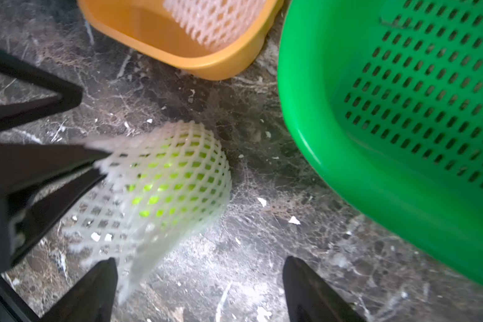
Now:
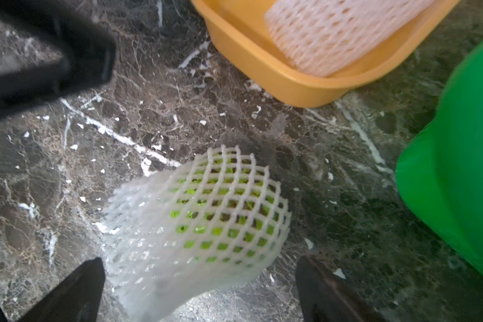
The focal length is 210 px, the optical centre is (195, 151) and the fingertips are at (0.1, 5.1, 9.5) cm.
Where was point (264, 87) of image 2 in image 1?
[191, 72]
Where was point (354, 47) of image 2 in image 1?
[243, 9]
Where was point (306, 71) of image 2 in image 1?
[213, 46]
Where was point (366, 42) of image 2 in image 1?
[253, 0]
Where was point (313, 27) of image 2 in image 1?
[200, 5]
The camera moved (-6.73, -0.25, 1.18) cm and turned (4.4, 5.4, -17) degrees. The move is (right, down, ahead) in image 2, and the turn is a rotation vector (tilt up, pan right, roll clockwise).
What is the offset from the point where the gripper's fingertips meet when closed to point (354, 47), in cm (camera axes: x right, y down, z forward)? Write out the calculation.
Same point in image 1: (243, 9)
Lens distortion: small
With the camera's turn undone = (243, 9) rotated by (-4.4, -5.4, 17) degrees = (255, 50)
Shift in x = 255 - 354 = -99 px
Pixels from centre = 255 - 195 = 60 px
Depth = (focal length × move right - pixels from centre × move ahead) / shift = (210 × (-6.73) - 60 × 1.18) / (-99) = (-1413.3 - 70.8) / (-99) = -1484.1 / (-99) = 15.0 cm
Right of the camera ≈ 11.4 cm
Down from the camera ≈ -6.9 cm
From the fingertips = (right, down, depth) - fingertips = (11.4, -6.9, 15.0) - (0.1, 5.1, 9.5) = (11.3, -12.0, 5.5) cm
Between the fingers? no
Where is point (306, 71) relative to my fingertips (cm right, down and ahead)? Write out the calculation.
Same point in image 1: (213, 46)
Lens distortion: small
With the camera's turn undone = (213, 46) rotated by (-4.4, -5.4, 17) degrees = (219, 73)
Shift in x = 219 - 306 = -87 px
Pixels from centre = 219 - 195 = 24 px
Depth = (focal length × move right - pixels from centre × move ahead) / shift = (210 × (-6.73) - 24 × 1.18) / (-87) = (-1413.3 - 28.32) / (-87) = -1441.62 / (-87) = 16.6 cm
Right of the camera ≈ 8.8 cm
Down from the camera ≈ -5.9 cm
From the fingertips = (right, down, depth) - fingertips = (8.8, -5.9, 16.6) - (0.1, 5.1, 9.5) = (8.7, -11.0, 7.1) cm
Between the fingers? no
